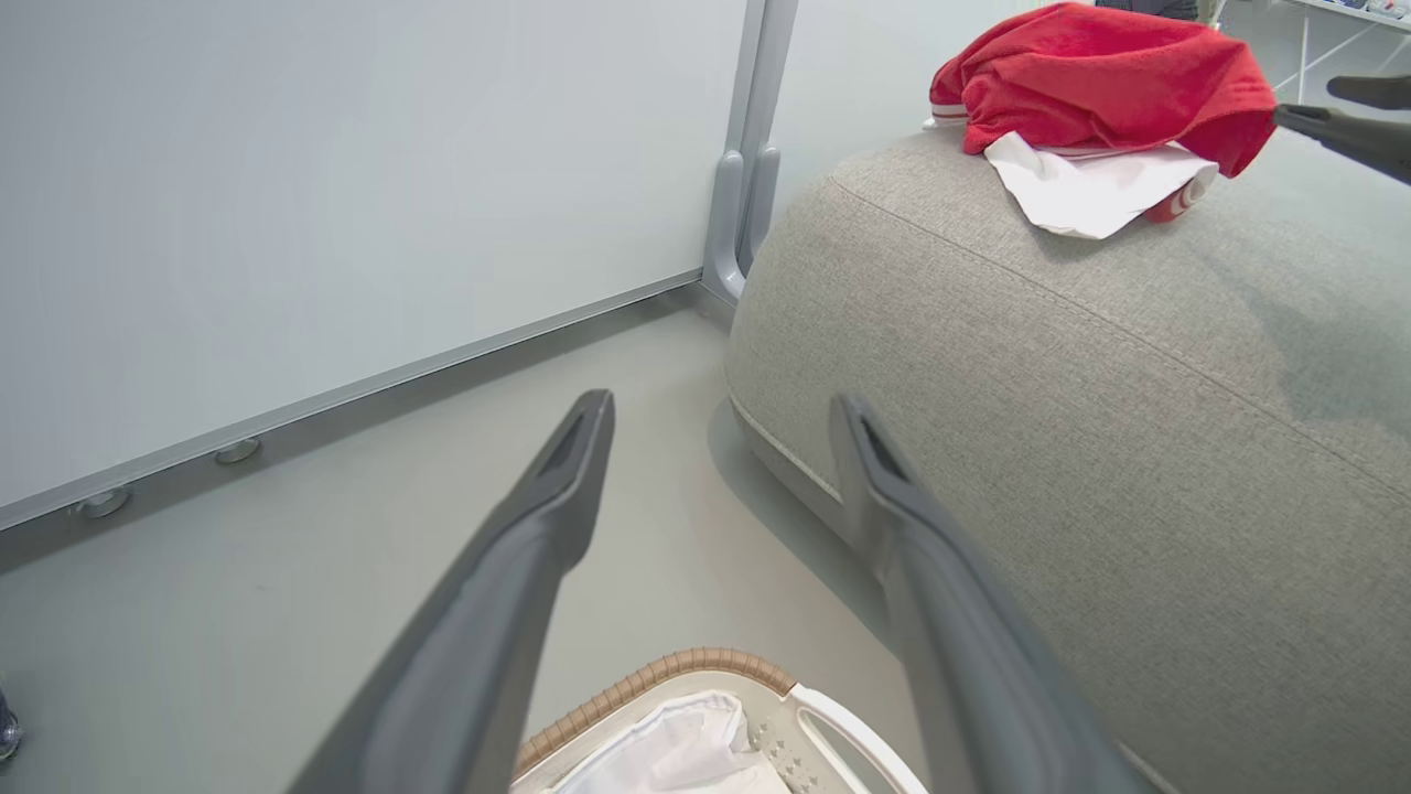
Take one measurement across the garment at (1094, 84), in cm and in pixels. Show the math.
Actual size ≈ 21.9 cm
Edges: (939, 71), (1276, 101)
Apparent size = √((1276 - 939)² + (101 - 71)²) = 338 px
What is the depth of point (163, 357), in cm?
37.8
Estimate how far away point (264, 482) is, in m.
0.486
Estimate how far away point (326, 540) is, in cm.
45.6
